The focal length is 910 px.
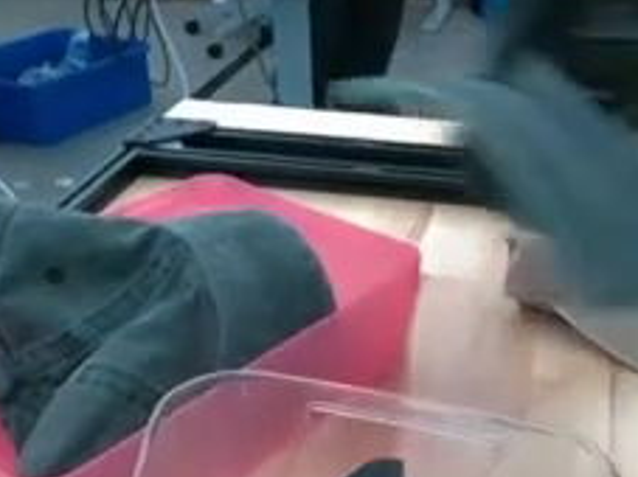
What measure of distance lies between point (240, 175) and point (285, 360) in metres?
0.358

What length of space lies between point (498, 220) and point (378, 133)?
0.188 m

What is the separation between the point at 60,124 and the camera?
11.204 feet

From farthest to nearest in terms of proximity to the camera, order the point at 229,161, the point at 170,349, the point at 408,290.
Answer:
the point at 229,161
the point at 408,290
the point at 170,349

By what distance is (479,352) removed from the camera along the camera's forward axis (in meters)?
0.550

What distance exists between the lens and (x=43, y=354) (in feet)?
1.561

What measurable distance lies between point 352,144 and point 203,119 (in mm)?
148

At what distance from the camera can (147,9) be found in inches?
147.19

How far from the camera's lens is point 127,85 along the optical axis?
11.860 ft

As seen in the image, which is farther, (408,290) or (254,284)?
(408,290)

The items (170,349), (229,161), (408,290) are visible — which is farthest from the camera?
(229,161)

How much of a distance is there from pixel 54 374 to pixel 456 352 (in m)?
0.227

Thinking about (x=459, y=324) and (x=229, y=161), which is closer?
(x=459, y=324)

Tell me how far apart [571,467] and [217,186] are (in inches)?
14.54

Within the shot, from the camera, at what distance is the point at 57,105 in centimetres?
339.0

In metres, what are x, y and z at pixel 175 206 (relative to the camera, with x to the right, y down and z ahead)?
(-0.089, -0.019, 0.619)

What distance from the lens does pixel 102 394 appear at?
1.438 feet

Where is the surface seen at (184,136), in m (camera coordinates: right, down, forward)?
(-0.114, -0.087, 0.847)

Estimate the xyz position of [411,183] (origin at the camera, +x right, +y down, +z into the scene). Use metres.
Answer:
(0.078, -0.044, 0.755)

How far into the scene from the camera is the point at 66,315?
48.1cm

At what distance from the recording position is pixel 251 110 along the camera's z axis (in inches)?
36.05

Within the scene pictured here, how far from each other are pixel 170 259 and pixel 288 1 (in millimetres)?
1922
